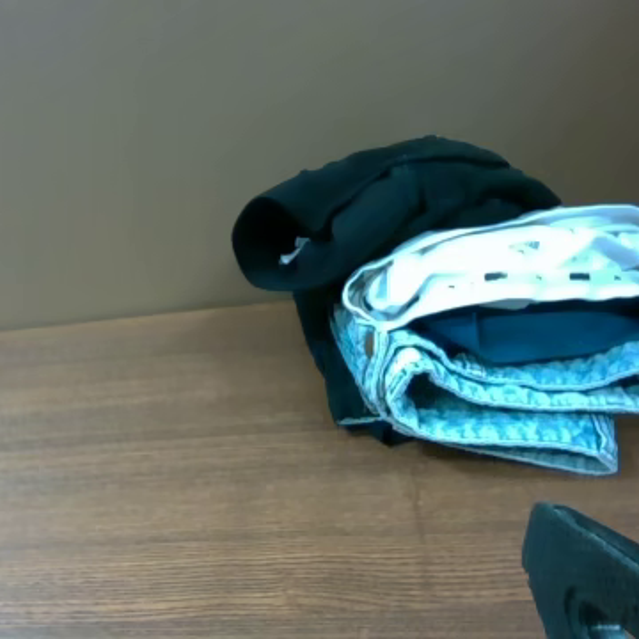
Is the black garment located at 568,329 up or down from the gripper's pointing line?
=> down
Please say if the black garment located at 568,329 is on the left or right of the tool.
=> right
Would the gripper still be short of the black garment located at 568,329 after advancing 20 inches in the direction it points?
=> no
